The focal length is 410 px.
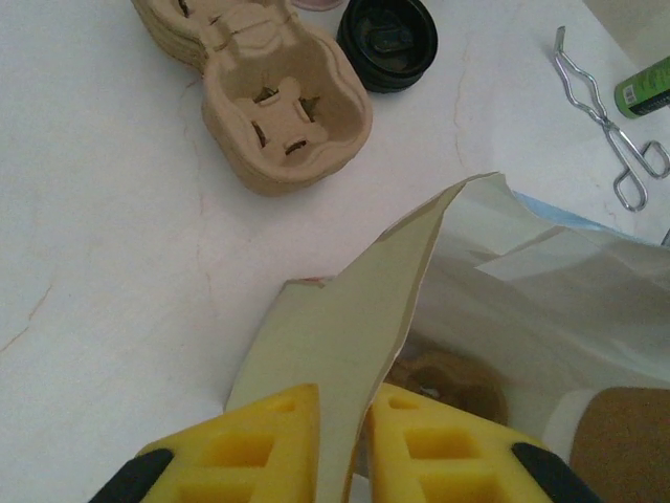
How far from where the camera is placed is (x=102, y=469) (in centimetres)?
28.6

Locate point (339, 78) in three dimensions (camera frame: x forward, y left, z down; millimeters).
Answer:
(297, -3, -125)

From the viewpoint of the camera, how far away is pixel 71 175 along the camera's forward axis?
0.306 metres

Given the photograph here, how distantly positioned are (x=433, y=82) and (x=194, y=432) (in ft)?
1.392

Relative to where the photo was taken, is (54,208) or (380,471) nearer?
(380,471)

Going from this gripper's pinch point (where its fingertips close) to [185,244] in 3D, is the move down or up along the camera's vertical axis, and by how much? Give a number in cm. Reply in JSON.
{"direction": "up", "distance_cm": 4.0}

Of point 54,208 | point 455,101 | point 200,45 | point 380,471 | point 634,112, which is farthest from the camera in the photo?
point 634,112

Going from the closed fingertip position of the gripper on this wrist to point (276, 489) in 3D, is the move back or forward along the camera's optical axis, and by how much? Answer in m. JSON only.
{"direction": "back", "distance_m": 0.040}

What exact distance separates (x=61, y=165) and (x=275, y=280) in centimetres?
18.3

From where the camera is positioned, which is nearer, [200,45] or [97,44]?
[200,45]

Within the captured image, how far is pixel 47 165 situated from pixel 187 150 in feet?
0.329

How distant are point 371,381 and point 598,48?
0.600 metres

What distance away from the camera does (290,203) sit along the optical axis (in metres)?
0.355

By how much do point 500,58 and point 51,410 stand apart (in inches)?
20.78

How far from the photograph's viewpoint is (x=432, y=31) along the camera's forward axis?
0.376 meters

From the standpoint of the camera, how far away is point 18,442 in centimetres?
27.4

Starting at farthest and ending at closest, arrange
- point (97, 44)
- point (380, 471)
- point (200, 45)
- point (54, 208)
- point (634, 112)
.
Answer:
point (634, 112) > point (97, 44) > point (54, 208) > point (200, 45) > point (380, 471)

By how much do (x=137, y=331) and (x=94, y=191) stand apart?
111 millimetres

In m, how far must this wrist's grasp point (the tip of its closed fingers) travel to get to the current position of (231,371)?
0.250

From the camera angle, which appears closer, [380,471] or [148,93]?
[380,471]

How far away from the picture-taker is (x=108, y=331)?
0.299m

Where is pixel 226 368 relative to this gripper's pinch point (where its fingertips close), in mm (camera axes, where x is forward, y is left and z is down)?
(227, 87, 57)

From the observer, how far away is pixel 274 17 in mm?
289

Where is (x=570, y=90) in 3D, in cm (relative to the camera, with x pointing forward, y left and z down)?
(47.5, -27.3, -18.6)

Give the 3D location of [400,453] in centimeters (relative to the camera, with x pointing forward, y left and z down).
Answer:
(6.2, -1.0, 3.1)

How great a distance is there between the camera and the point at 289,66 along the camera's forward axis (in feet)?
1.019

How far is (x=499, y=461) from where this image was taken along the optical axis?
0.059 m
